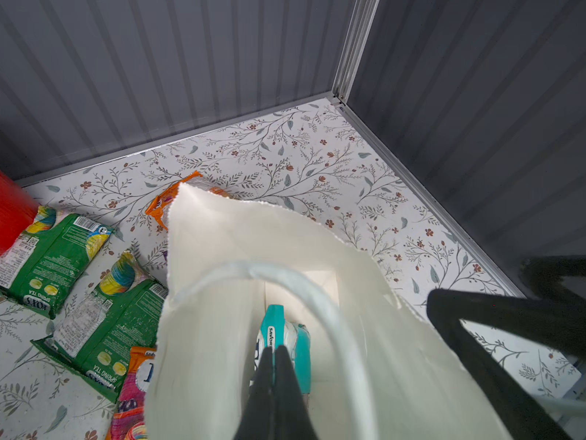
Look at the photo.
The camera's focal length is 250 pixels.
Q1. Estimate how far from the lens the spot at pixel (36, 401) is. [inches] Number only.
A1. 11.4

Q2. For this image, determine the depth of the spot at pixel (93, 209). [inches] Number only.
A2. 17.0

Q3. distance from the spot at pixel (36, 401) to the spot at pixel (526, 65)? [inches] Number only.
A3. 32.1

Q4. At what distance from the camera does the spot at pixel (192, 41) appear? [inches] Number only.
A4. 17.9

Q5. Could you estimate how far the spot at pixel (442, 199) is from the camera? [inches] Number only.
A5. 23.7

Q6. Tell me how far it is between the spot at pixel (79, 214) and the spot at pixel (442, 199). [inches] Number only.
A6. 29.1

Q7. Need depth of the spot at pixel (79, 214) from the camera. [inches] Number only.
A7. 15.2

